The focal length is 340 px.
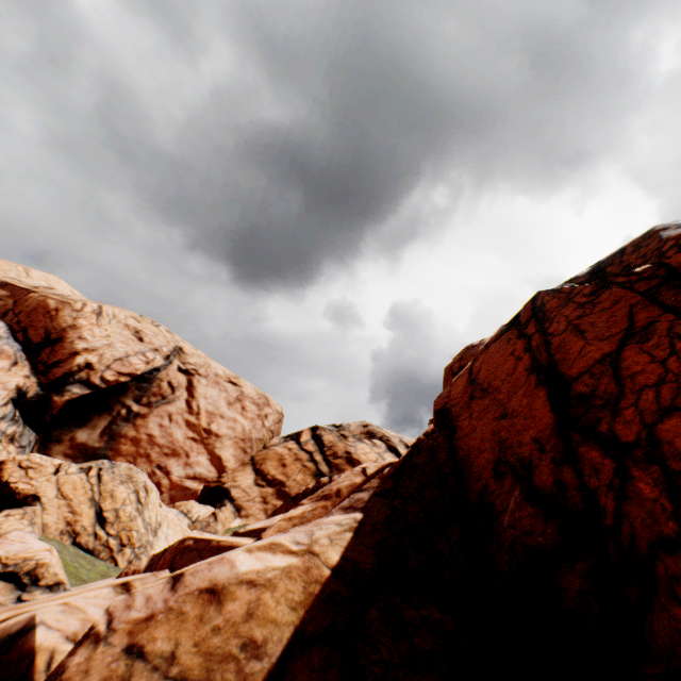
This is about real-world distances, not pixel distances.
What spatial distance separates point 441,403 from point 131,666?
1163cm

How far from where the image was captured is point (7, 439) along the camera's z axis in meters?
24.0

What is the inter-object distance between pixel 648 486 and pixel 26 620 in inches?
544

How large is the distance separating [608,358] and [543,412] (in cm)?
211

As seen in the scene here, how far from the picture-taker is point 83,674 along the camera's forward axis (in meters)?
5.34

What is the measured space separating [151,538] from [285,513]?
36.0 feet

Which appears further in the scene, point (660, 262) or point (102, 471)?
point (102, 471)

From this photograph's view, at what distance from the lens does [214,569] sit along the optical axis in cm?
689

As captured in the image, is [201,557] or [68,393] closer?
[201,557]

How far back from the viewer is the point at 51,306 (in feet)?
93.1

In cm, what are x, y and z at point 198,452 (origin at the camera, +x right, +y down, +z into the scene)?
(-1395, 1102, 3344)

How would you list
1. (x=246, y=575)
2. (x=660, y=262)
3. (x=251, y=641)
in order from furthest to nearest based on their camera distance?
(x=660, y=262)
(x=246, y=575)
(x=251, y=641)

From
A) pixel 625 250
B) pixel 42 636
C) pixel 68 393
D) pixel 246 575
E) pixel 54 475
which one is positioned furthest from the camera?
pixel 68 393

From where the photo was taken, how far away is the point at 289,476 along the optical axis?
33594 mm

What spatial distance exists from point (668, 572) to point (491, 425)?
19.0 feet

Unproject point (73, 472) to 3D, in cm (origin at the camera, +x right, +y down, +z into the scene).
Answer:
(-1506, 748, 1923)

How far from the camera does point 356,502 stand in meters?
10.7

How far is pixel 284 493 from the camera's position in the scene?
104ft

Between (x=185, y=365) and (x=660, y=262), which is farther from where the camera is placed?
(x=185, y=365)

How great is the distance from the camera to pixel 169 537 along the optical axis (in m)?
21.5

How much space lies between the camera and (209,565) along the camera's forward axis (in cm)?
702

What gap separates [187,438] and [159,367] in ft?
25.2

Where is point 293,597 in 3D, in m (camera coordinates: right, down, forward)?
(-0.94, 5.08, 6.73)
